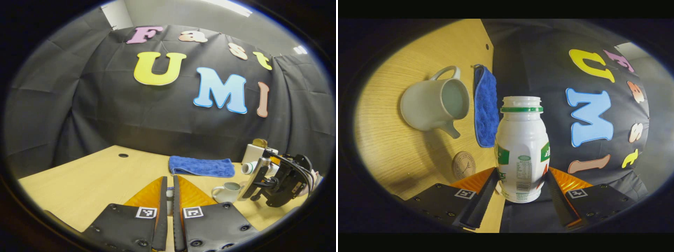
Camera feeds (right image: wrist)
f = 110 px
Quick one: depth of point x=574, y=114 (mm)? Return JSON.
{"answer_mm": 446}
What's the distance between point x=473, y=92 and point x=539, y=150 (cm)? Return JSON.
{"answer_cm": 24.8}
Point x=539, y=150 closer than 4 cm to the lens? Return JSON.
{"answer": false}
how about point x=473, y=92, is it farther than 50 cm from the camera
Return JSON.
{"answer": false}
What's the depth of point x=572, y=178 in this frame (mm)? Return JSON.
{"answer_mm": 85}
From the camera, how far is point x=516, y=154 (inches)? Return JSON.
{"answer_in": 3.7}
